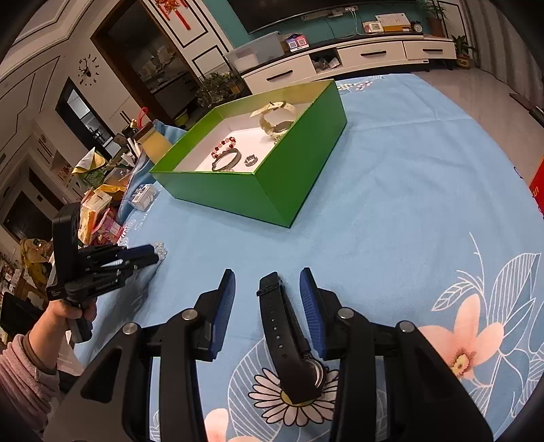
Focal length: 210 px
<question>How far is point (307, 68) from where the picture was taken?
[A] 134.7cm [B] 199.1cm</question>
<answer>A</answer>
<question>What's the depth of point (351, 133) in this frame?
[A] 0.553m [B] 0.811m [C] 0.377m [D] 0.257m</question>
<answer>D</answer>
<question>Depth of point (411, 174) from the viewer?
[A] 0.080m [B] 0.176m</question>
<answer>B</answer>
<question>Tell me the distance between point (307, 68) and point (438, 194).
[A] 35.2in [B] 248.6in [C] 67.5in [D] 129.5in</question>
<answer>C</answer>
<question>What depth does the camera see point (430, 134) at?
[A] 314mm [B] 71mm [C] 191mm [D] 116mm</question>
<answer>C</answer>
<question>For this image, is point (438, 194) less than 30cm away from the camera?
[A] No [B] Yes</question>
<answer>B</answer>
